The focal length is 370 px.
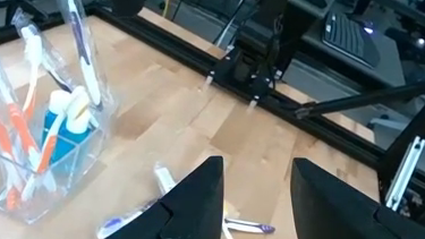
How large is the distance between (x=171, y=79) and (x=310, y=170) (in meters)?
0.662

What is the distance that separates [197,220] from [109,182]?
0.437 meters

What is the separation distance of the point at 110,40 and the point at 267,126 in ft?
1.230

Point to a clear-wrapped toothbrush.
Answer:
(72, 26)

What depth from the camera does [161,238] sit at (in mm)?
61

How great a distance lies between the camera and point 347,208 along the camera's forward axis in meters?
0.072

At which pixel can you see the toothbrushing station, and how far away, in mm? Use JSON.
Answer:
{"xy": [38, 174], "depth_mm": 369}

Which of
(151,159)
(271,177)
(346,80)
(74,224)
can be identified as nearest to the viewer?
(74,224)

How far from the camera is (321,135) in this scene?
775 millimetres

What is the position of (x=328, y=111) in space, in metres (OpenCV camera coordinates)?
(0.240, -0.017, 0.755)

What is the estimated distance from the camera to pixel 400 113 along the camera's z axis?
298.3 centimetres

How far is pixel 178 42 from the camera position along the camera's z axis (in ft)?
2.801

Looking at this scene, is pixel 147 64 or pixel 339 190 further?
pixel 147 64

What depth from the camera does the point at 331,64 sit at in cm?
112.5

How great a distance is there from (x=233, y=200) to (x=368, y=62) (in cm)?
78.3

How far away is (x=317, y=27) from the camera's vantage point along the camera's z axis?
1189mm

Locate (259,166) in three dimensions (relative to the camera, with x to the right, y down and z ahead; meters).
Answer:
(0.079, 0.079, 0.626)

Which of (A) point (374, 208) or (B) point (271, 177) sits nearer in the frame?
(A) point (374, 208)

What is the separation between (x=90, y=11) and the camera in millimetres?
820
